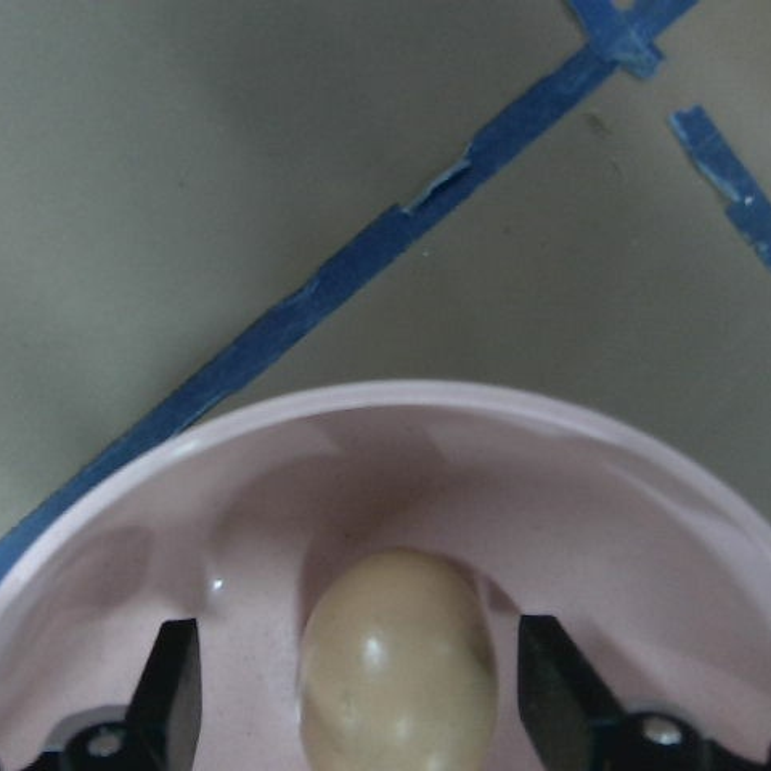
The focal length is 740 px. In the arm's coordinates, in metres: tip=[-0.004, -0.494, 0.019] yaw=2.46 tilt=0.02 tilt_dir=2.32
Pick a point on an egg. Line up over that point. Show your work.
Egg: at (395, 673)
Where the gripper would land: (355, 654)
Gap right in the image: about 0.006 m
Gap up in the image: about 0.005 m (measured parallel to the ground, though from here the point appears below the landing spot)
Image right, in the arm's axes = (cos(yaw), sin(yaw)) = (cos(2.46), sin(2.46)) = (-0.777, 0.630)
Image up, in the arm's axes = (-sin(yaw), cos(yaw)) = (-0.630, -0.777)
Move = gap right * image right + gap up * image up = 0.006 * (-0.777, 0.630) + 0.005 * (-0.630, -0.777) = (-0.008, 0.000) m
Goal = tip + move = (-0.004, -0.494) + (-0.008, 0.000) = (-0.012, -0.494) m
Distance to move = sqrt((-0.008)^2 + 0.000^2) = 0.008 m
Lined up to begin with (within 0.02 m)? 0.008 < 0.02, so yes
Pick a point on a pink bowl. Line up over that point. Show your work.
Pink bowl: at (585, 522)
Where the gripper would land: (355, 654)
Gap right in the image: about 0.046 m
Gap up in the image: about 0.031 m
Image right, in the arm's axes = (cos(yaw), sin(yaw)) = (cos(2.46), sin(2.46)) = (-0.777, 0.630)
Image up, in the arm's axes = (-sin(yaw), cos(yaw)) = (-0.630, -0.777)
Move = gap right * image right + gap up * image up = 0.046 * (-0.777, 0.630) + 0.031 * (-0.630, -0.777) = (-0.055, 0.005) m
Goal = tip + move = (-0.004, -0.494) + (-0.055, 0.005) = (-0.059, -0.489) m
Distance to move = sqrt((-0.055)^2 + 0.005^2) = 0.055 m
Lined up to begin with (within 0.02 m)? 0.055 >= 0.02, so no
